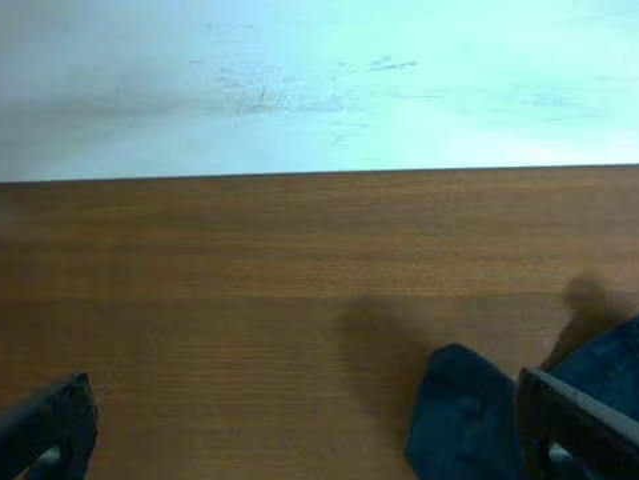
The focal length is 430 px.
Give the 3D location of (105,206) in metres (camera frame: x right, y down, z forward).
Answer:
(-0.253, -0.040, 0.503)

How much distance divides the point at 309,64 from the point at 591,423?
1.086 ft

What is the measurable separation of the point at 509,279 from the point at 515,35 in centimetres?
24.4

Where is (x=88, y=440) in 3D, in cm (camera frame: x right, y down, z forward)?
(-5.1, 4.4, 9.3)

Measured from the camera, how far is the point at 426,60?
0.350 metres

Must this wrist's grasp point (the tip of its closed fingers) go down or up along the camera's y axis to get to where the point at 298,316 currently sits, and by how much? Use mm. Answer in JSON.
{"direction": "down", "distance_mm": 46}

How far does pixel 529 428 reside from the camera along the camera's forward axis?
90mm

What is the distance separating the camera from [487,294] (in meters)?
0.457

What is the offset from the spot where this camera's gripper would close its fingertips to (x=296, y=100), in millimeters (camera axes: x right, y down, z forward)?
(-18, -160, 296)

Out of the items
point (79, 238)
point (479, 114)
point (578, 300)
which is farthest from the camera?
point (79, 238)

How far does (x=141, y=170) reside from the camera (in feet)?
1.636

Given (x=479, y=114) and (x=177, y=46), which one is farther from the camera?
(x=479, y=114)

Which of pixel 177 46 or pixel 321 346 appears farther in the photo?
pixel 321 346

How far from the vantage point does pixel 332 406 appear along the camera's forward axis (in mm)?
421

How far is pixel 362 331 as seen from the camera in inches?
17.57

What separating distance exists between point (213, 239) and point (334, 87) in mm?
216

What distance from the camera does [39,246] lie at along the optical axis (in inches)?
19.18

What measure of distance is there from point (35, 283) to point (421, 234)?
434 millimetres

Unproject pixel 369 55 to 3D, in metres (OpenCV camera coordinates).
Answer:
(0.039, -0.146, 0.342)

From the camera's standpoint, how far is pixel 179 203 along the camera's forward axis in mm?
502

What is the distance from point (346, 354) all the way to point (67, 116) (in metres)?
0.357

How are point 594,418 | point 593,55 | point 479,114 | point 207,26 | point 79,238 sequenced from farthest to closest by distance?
point 79,238 > point 479,114 > point 593,55 > point 207,26 > point 594,418

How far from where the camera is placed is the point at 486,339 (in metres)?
0.441

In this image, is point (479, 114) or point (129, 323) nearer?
point (479, 114)

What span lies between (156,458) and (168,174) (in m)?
0.304

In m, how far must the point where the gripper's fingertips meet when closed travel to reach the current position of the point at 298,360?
0.354

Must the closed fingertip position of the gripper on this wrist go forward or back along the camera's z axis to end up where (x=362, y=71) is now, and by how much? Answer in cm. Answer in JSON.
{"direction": "forward", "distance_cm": 26.4}
